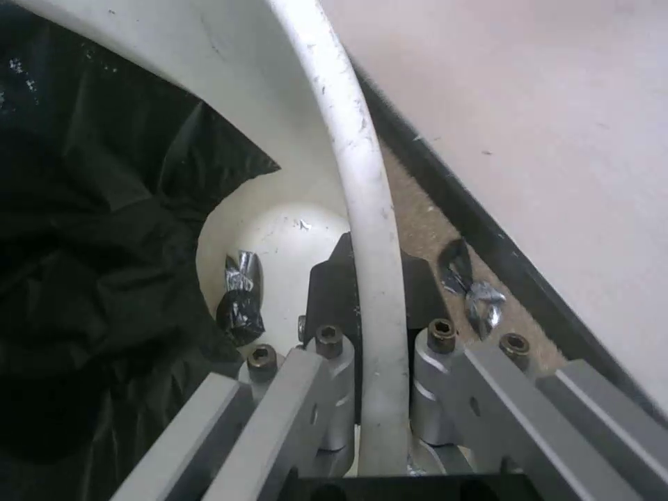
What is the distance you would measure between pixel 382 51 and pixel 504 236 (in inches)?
8.89

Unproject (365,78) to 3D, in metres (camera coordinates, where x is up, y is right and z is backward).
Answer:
(0.171, 0.041, -0.443)

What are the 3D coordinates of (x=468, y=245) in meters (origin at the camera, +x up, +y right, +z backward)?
(0.006, 0.183, -0.457)

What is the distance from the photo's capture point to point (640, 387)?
38.4 centimetres

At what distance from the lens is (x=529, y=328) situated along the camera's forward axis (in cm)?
43.8

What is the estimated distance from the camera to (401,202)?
46.5cm

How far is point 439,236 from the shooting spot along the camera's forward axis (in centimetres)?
45.8

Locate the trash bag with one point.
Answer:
[83, 243]

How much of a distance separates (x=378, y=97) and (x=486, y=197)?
167 millimetres

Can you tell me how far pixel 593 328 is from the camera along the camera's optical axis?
38.9 centimetres

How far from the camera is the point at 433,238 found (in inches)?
17.99

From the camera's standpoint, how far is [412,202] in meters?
0.466

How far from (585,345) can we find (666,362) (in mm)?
71

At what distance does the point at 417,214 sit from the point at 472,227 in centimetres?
7.2

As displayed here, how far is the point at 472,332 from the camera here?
1.419 feet
